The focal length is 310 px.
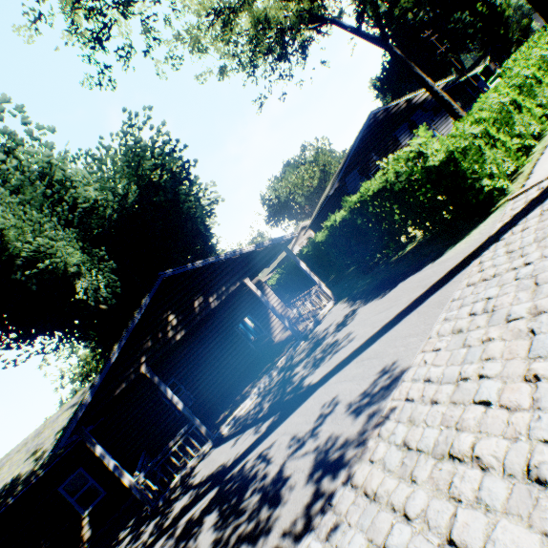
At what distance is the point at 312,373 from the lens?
8859 millimetres

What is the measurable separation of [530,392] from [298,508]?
359 cm

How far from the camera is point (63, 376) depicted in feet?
161

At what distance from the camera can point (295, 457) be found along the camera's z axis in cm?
586

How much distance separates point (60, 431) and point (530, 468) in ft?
59.4

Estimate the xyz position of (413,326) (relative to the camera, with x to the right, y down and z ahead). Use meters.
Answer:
(2.97, 1.10, 6.38)

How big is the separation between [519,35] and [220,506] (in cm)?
8730

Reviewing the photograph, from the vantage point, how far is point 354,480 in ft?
13.6

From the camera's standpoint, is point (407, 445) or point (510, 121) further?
point (510, 121)

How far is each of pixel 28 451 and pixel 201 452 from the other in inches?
416

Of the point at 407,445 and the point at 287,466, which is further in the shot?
the point at 287,466

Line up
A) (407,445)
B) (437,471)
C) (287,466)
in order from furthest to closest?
(287,466) → (407,445) → (437,471)

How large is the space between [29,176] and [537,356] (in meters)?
25.0

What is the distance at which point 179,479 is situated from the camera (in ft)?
33.1

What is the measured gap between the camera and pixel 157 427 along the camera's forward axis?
14722 millimetres

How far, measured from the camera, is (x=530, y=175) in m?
7.80

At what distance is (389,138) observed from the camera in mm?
22350

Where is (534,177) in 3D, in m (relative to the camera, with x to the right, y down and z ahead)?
(6.59, -2.45, 7.51)

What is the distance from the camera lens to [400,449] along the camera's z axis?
3.90 m

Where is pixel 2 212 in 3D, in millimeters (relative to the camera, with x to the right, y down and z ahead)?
(-14699, -3343, 17064)

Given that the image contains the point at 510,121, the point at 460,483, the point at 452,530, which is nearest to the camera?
the point at 452,530

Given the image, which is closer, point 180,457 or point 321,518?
point 321,518

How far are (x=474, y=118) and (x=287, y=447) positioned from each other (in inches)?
409
